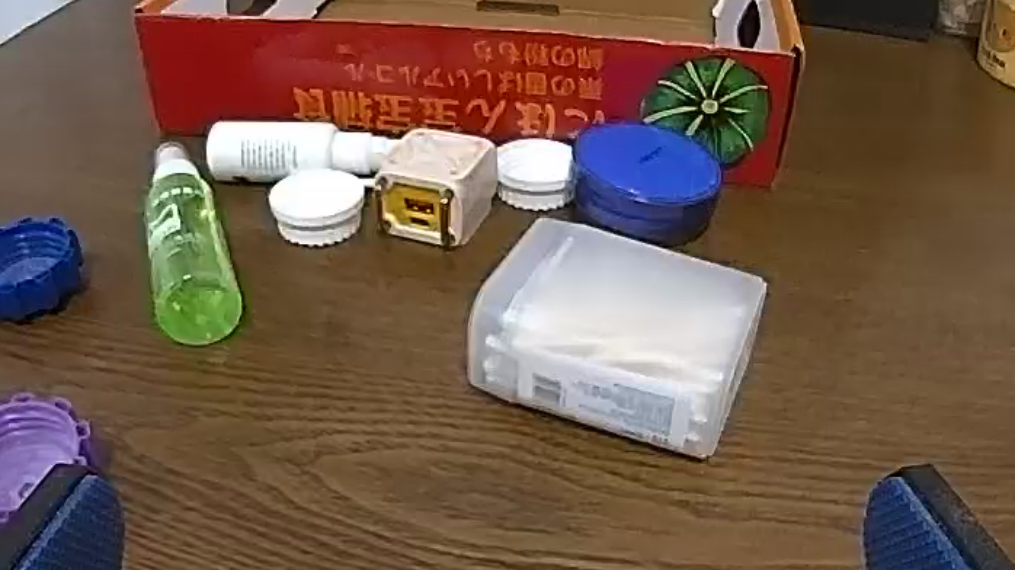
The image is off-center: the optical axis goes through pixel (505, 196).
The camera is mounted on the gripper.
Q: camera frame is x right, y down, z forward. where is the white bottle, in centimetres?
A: (-11.6, -2.6, 40.1)
